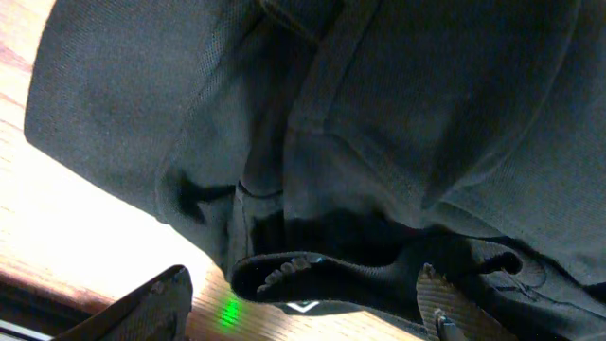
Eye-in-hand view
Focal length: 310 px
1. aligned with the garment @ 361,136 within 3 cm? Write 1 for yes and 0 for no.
0
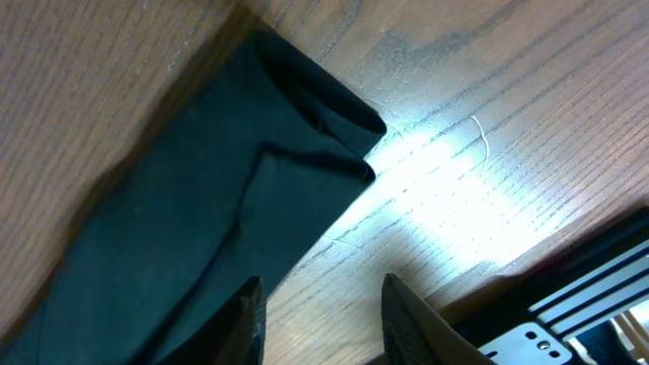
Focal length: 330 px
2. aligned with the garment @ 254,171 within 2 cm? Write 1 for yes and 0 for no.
0
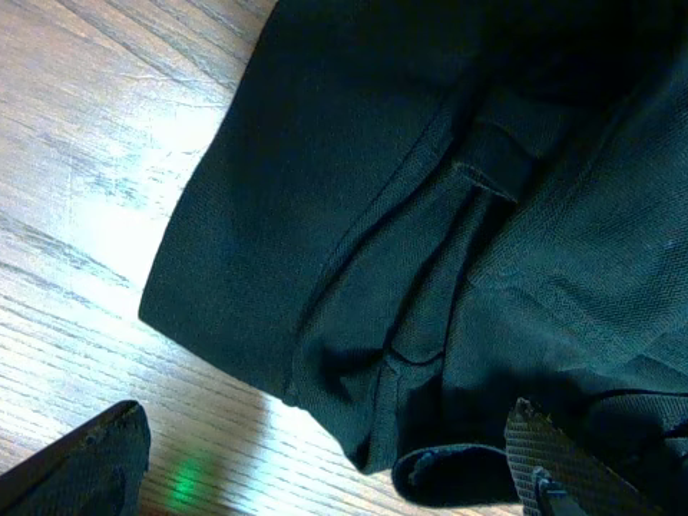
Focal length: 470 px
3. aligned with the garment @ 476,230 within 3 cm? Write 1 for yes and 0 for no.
0
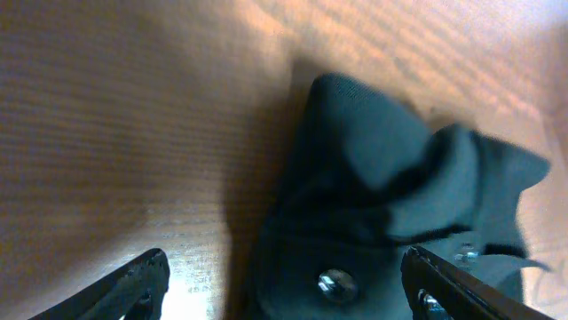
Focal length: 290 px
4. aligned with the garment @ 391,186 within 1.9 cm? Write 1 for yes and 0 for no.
0
